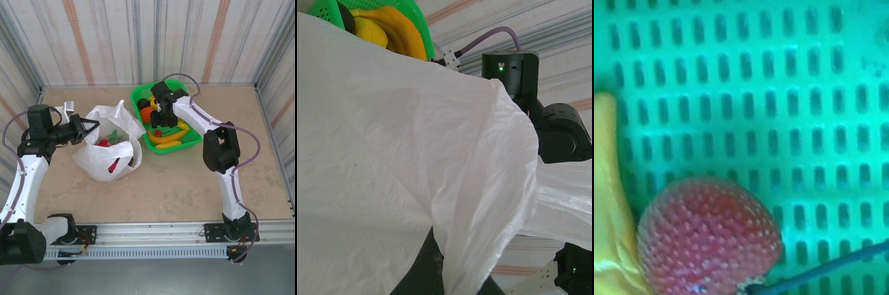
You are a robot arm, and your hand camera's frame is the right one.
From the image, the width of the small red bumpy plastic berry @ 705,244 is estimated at 3.8 centimetres.
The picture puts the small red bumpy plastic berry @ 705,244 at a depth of 13.8 centimetres.
